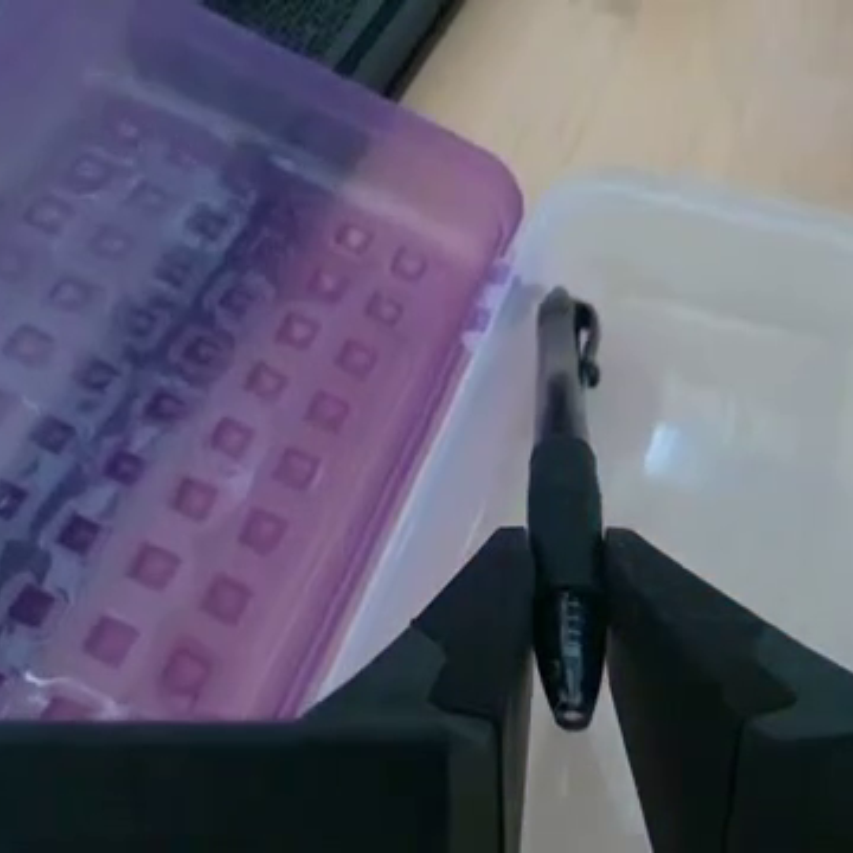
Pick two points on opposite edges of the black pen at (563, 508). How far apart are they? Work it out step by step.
Actual size ≈ 1.0 cm
Opposite edges: (526, 510), (600, 508)
Size in the image = √((600 - 526)² + (510 - 508)²) = 74 px
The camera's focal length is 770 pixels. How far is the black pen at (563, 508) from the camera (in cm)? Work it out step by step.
Depth = focal length · actual size / size in the image = 770 · 1.0 / 74 = 10.4 cm
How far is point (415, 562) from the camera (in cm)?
14.5
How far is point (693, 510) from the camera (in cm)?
17.8
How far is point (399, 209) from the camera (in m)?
0.212
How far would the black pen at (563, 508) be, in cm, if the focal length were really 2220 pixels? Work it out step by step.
Depth = focal length · actual size / size in the image = 2220 · 1.0 / 74 = 30.0 cm
